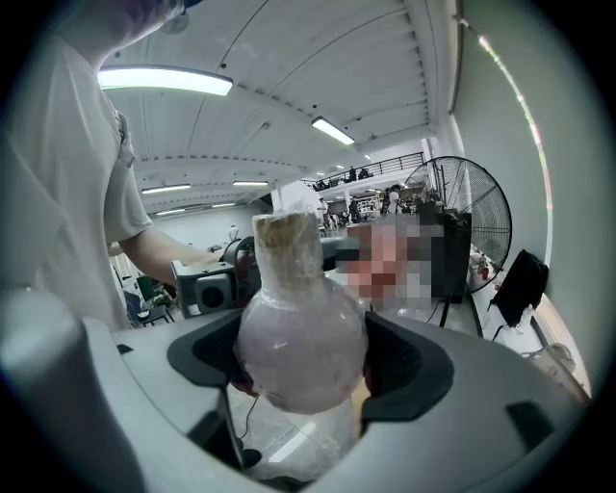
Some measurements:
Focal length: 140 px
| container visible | Yes |
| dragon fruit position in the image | No dragon fruit in this image |
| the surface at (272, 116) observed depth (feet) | 6.4 |
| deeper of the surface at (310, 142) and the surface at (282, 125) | surface at (310, 142) |
